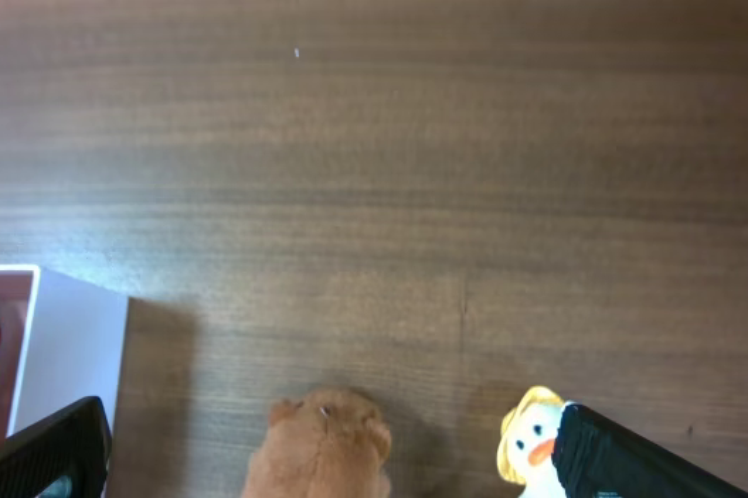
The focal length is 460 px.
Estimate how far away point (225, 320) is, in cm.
32.9
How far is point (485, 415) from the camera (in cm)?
28.9
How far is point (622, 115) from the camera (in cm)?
33.4
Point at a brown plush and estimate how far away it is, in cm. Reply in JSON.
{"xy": [318, 460], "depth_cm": 22.3}
